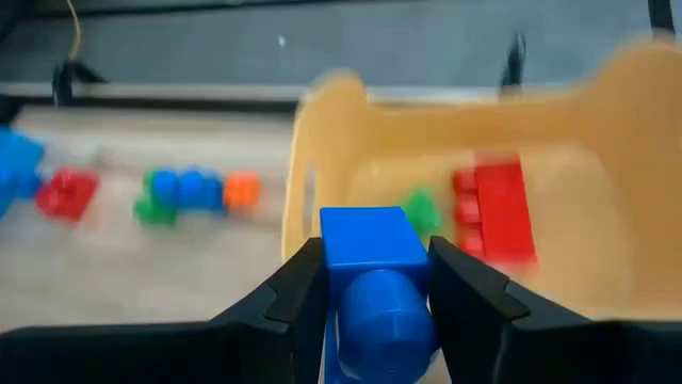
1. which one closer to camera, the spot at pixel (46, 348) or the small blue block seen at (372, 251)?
spot at pixel (46, 348)
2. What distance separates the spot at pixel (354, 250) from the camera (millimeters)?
103
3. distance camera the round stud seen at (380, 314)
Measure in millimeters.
86
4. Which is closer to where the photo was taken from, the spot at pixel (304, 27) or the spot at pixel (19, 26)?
spot at pixel (304, 27)
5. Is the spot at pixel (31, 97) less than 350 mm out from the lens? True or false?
false
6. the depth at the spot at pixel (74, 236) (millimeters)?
419
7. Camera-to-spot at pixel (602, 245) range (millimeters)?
281
